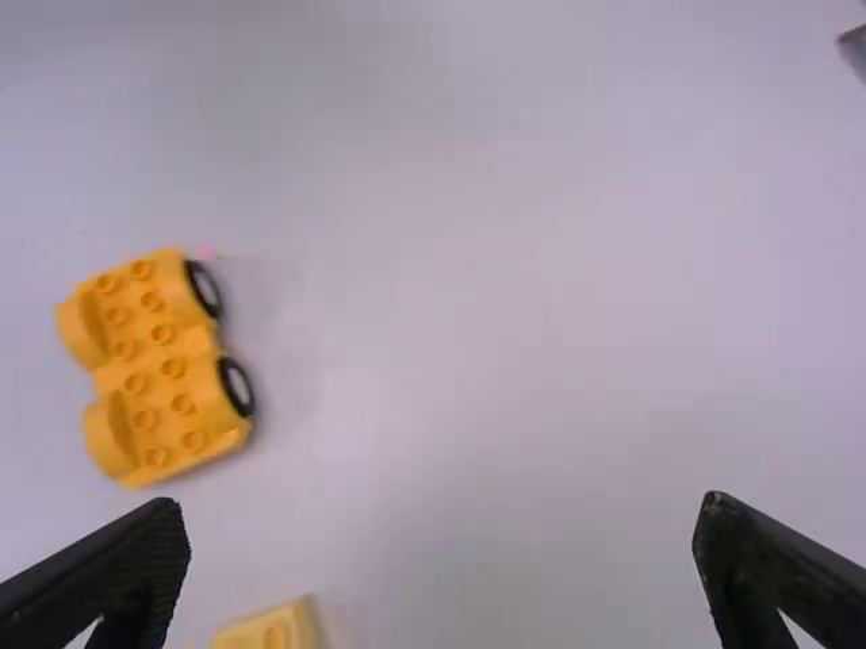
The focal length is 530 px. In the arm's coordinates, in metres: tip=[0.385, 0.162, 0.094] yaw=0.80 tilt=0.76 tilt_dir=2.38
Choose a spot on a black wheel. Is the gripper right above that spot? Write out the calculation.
Black wheel: at (233, 377)
Going straight down, the gripper lands at: (444, 509)
Offset right in the picture ≈ -0.088 m
Offset up in the picture ≈ 0.054 m
Picture right, in the arm's axes = (cos(yaw), sin(yaw)) = (cos(0.80), sin(0.80)) = (0.697, 0.717)
Picture up, in the arm's axes = (-sin(yaw), cos(yaw)) = (-0.717, 0.697)
Move = offset right · picture right + offset up · picture up = -0.088 · (0.697, 0.717) + 0.054 · (-0.717, 0.697) = (-0.100, -0.025) m
Goal = tip + move = (0.385, 0.162) + (-0.100, -0.025) = (0.285, 0.137) m
Length of the move = √((-0.100)² + (-0.025)²) = 0.103 m
Lined up (within 0.02 m)? 0.103 ≥ 0.02, so no
